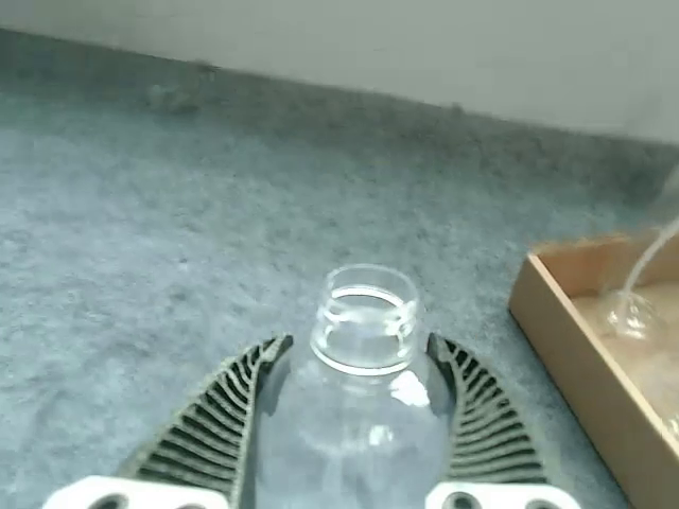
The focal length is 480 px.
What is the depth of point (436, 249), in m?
0.305
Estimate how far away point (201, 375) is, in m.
0.231
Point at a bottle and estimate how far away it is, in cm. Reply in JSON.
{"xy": [362, 381], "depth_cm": 10.2}
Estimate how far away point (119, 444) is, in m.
0.205
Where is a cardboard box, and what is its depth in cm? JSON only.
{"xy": [597, 366], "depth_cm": 20.5}
